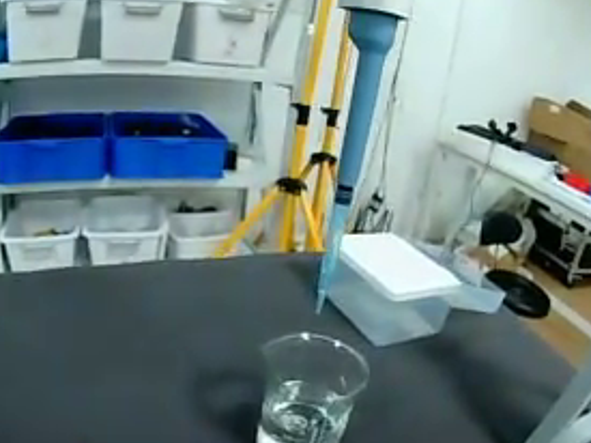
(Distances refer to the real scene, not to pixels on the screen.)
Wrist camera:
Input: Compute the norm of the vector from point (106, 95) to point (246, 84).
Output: Around 0.66 m, point to point.
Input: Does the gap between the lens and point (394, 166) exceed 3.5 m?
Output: No.
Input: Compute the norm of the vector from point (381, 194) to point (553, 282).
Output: Approximately 1.42 m.
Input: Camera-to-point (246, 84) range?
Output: Point (246, 84) sits about 2.14 m away.
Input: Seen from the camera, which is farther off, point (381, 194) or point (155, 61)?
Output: Point (381, 194) is more distant.
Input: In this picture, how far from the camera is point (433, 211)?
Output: That's 2.90 m.
